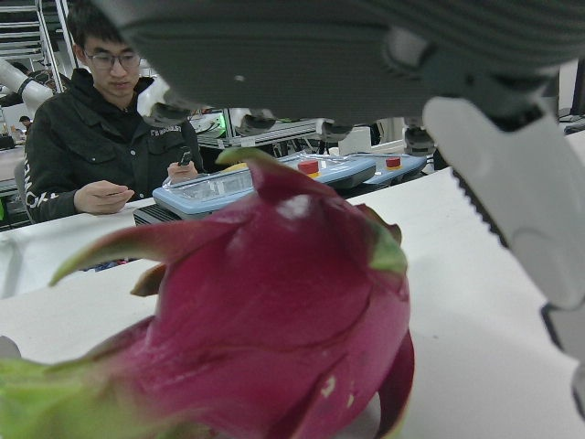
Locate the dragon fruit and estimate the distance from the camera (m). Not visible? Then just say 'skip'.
275,320, 0.132 m

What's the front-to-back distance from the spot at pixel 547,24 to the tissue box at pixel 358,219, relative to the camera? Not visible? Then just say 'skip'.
skip

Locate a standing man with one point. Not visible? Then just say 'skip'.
skip

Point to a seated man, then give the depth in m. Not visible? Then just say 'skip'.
101,137, 1.246 m

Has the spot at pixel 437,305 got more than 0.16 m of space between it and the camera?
yes

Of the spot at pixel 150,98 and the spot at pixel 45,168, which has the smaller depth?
The spot at pixel 150,98 is closer to the camera.

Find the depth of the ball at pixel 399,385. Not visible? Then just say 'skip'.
skip

